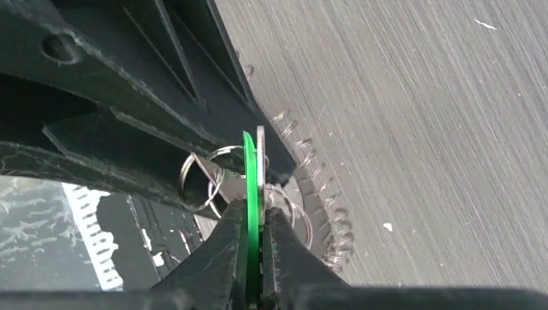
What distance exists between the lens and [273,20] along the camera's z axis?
0.503 m

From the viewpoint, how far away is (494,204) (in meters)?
0.475

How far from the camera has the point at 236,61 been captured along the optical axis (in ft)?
0.506

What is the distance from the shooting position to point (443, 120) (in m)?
0.484

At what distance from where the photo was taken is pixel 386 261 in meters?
0.480

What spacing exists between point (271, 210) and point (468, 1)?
1.489ft

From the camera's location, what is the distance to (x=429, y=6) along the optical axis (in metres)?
0.491

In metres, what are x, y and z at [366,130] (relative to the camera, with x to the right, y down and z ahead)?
(0.101, -0.027, 0.489)

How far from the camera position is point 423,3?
0.492m

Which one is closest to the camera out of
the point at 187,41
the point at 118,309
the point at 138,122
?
the point at 118,309

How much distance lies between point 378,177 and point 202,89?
37.2cm

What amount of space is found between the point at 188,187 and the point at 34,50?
67mm

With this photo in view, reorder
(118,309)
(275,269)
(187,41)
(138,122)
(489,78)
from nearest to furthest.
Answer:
(118,309)
(275,269)
(138,122)
(187,41)
(489,78)

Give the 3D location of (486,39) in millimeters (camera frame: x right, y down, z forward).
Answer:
(228, -124, 485)

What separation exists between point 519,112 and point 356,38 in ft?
0.622

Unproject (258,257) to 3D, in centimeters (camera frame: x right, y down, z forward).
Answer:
(-0.3, 2.3, 9.9)

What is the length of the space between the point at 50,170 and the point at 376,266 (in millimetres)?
403

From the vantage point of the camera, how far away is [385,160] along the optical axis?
0.486m

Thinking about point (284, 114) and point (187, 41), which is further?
point (284, 114)

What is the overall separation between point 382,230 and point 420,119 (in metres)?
0.126

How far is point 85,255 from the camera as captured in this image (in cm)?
50.3

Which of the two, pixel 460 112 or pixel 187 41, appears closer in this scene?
pixel 187 41

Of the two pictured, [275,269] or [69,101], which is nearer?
[275,269]
